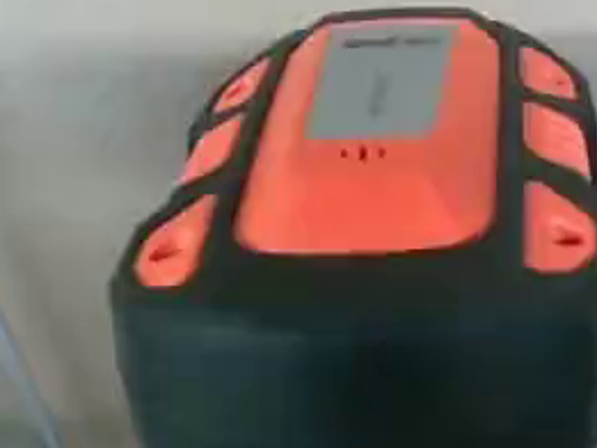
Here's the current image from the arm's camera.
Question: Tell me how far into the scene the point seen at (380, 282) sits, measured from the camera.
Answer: I'd say 8.5 centimetres.

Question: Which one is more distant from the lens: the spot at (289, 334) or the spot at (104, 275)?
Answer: It's the spot at (104, 275).

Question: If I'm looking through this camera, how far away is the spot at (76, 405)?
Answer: Roughly 28.1 centimetres from the viewpoint.

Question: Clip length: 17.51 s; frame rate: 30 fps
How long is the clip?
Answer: 17.51 s

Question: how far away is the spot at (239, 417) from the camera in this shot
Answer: Estimated at 8.6 centimetres.

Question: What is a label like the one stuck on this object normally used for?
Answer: Giving product information

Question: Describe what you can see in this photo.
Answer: A chunky object with orange panels set in a dark, nearly black casing fills much of the view, with a grey label on its top panel. Smaller orange panels run down both sides, and the background is a plain, pale greyish surface. The picture is blurry, so the writing on the label can't be read.

